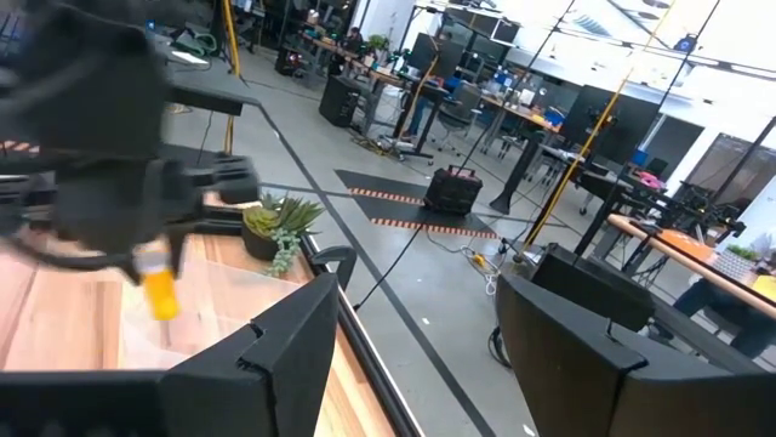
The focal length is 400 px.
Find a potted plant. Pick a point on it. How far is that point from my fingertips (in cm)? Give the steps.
Where the fingertips would meet: at (422, 288), depth ≈ 10.9 cm
Potted plant: at (279, 220), depth ≈ 69.3 cm
Forward = object depth − fingertip depth = 69.3 − 10.9 = 58.4 cm
Right of the fingertips ≈ -19.4 cm
Down from the fingertips ≈ -1.9 cm
Total distance = √(forward² + right² + down²) = √(58.4² + (-19.4)² + (-1.9)²) = 61.6 cm
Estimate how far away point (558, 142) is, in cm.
314.4
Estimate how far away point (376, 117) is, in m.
5.31
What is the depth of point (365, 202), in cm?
339.6
